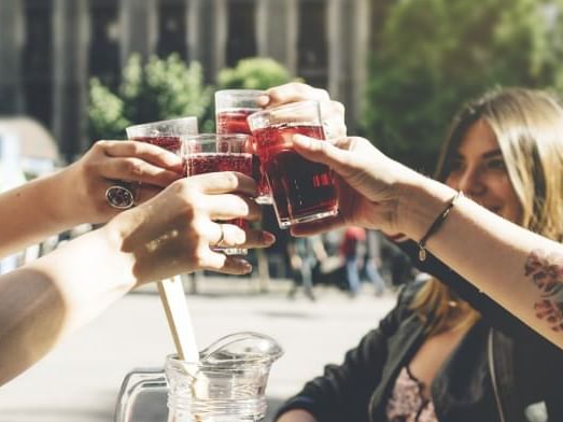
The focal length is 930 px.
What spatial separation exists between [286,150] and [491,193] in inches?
36.5

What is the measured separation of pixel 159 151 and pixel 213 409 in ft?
1.74

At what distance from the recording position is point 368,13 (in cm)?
3700

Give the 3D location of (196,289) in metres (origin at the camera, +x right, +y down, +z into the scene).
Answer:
(-1.60, 1.47, 17.52)

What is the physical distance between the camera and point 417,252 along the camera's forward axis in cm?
196

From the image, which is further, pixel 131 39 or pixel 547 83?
pixel 131 39

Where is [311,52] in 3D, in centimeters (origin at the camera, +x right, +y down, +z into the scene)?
(119, -629, 3701)

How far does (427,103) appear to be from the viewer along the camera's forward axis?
98.1ft

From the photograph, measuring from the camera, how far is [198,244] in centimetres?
127

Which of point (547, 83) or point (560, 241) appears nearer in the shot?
point (560, 241)

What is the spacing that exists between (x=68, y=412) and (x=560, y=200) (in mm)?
4758

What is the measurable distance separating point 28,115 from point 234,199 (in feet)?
126

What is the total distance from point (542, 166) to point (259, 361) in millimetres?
1285

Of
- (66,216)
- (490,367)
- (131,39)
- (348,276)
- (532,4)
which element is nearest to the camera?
(66,216)

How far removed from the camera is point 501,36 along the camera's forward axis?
94.6 feet

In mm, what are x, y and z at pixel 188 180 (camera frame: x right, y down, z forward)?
(-131, -43, 1313)

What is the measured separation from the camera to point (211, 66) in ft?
121

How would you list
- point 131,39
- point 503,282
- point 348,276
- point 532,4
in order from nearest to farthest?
point 503,282 < point 348,276 < point 532,4 < point 131,39

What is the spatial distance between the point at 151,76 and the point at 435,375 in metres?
28.5

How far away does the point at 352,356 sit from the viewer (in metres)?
2.51

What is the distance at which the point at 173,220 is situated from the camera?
1.25 m

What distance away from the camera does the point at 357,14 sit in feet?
121

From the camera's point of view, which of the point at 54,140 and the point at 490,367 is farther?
the point at 54,140
